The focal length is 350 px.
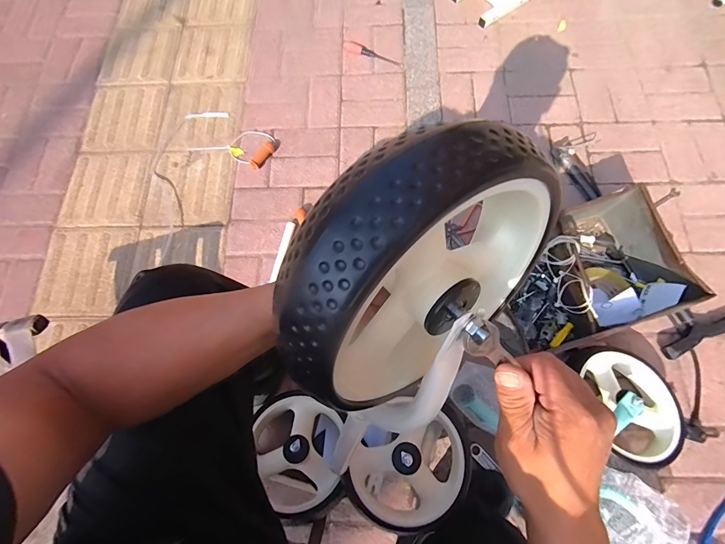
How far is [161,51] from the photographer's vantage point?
107.9cm

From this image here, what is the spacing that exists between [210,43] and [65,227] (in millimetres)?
698

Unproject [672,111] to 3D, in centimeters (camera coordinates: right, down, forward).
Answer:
(87.5, -45.3, 97.1)

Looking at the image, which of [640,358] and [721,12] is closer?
[640,358]

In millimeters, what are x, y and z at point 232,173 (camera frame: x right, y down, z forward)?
(-363, -275, 975)

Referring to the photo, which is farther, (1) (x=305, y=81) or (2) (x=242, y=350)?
(1) (x=305, y=81)

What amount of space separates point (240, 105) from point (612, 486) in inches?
50.20

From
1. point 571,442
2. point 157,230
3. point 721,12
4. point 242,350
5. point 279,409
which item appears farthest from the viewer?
point 721,12

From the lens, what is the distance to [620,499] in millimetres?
646

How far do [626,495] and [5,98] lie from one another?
1.856 meters

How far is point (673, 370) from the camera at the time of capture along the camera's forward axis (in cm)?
79.1

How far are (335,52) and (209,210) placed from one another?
617mm

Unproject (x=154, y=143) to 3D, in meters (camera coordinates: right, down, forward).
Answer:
(-0.595, -0.367, 1.001)

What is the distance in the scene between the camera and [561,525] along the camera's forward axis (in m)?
0.250

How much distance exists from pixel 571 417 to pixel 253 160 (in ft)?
3.117

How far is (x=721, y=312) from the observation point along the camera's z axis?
81.8 centimetres

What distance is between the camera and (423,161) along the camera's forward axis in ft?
0.566

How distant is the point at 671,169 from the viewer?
36.32 inches

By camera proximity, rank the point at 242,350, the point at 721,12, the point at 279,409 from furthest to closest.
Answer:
the point at 721,12
the point at 279,409
the point at 242,350

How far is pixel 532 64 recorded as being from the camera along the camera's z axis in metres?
1.033

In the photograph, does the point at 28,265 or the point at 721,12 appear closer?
the point at 28,265

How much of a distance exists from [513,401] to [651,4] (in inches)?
57.10

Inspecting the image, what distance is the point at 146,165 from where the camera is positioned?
981 millimetres
